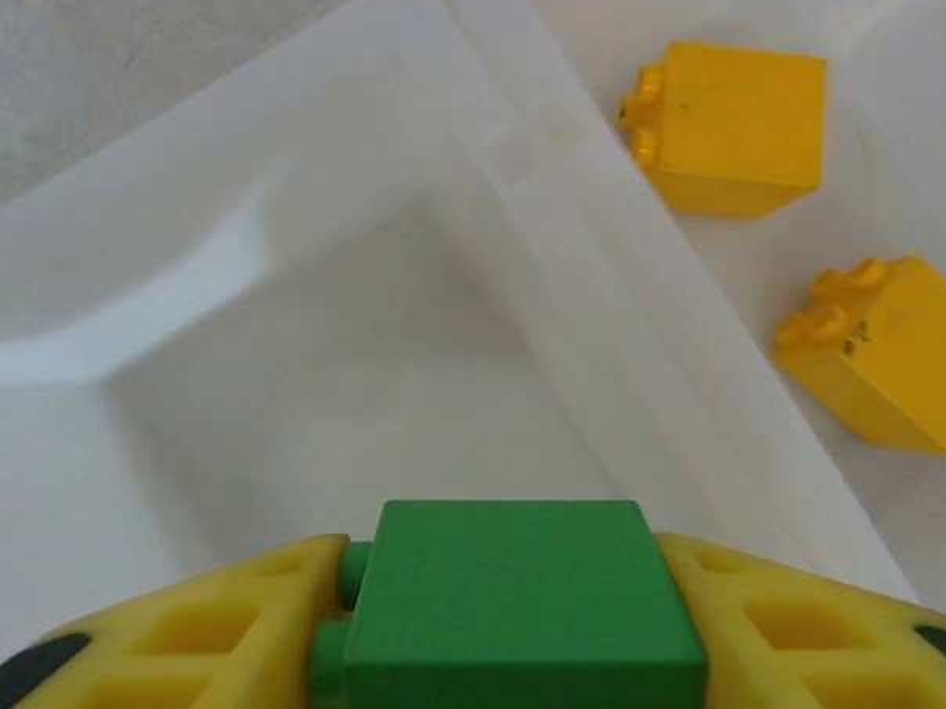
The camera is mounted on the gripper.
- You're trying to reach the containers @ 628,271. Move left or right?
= right
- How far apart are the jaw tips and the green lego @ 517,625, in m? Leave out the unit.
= 0.029
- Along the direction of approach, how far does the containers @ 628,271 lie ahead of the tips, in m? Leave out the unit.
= 0.020
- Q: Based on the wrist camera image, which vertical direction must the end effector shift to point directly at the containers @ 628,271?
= up
